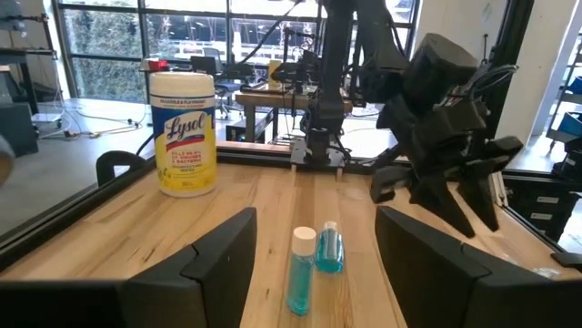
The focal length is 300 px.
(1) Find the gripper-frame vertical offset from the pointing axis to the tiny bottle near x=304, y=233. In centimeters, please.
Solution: 10.3 centimeters down.
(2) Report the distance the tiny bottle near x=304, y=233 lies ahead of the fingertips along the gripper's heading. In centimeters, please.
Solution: Roughly 15.0 centimeters.
